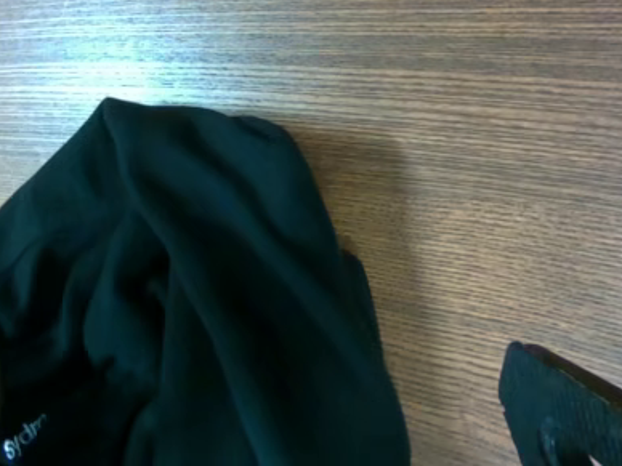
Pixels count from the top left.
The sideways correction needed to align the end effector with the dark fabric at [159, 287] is 0.048 m to the left.
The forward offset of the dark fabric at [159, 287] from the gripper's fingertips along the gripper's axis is 0.122 m.
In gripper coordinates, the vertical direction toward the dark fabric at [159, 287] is down.
